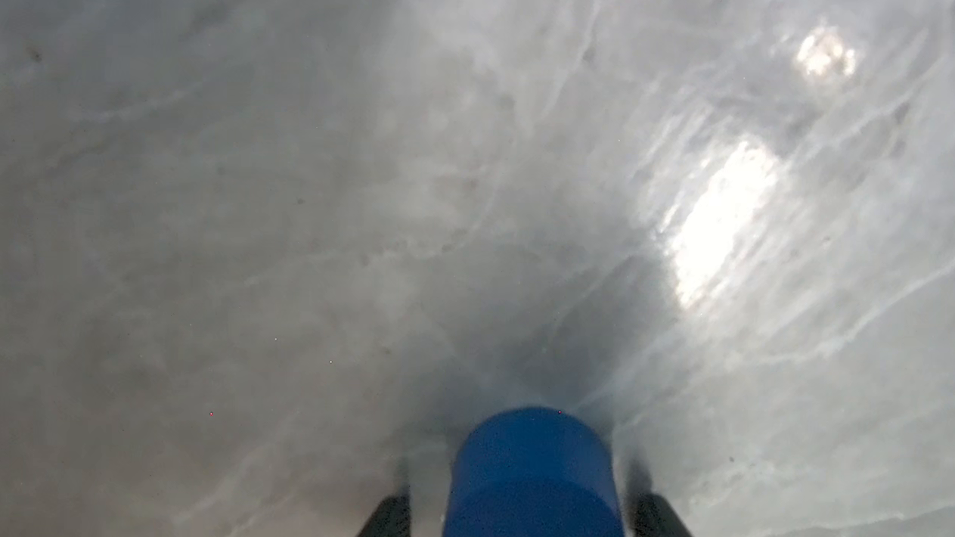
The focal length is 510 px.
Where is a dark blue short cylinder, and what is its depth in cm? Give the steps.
Position in the image: (531, 523)
Edges: (444, 516), (621, 516)
Span in pixels = 621 - 444 = 177 px
True span: about 2.8 cm
Depth = focal length * true span / span in pixels = 510 * 2.8 / 177 = 8.1 cm
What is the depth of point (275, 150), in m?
0.078
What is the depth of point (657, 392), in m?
0.091
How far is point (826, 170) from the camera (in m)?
0.079
